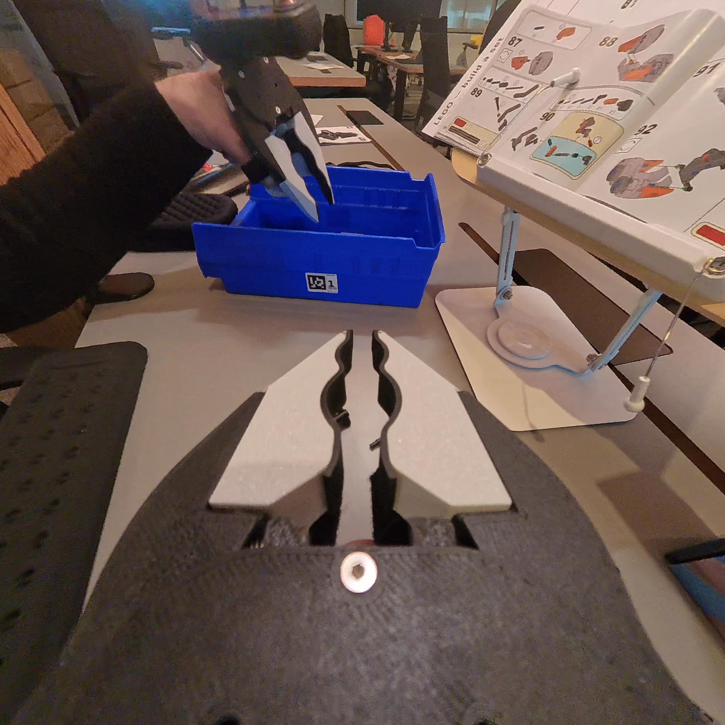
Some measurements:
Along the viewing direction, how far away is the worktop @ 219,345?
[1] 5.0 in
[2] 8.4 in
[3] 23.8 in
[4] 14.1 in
[4]
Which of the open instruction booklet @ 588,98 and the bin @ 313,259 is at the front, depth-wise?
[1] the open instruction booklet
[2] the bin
[1]
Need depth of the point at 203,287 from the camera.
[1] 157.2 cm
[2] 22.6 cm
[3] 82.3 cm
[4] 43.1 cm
[4]
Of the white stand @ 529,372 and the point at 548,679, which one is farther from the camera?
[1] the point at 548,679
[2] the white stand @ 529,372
[2]
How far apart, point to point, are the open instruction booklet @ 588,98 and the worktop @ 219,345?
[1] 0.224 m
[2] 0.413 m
[2]
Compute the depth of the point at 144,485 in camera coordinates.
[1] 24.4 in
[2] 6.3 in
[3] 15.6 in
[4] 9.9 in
[4]
